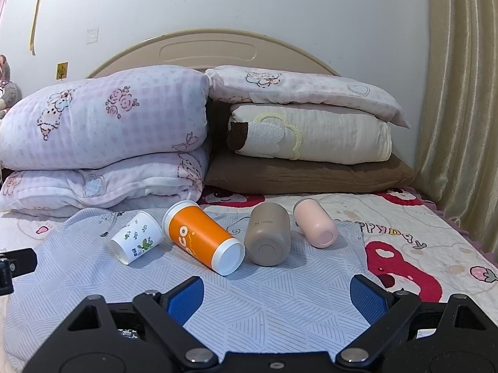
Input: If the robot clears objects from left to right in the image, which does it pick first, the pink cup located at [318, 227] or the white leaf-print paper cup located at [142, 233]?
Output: the white leaf-print paper cup
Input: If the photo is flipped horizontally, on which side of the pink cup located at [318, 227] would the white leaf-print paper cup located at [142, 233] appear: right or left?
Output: right
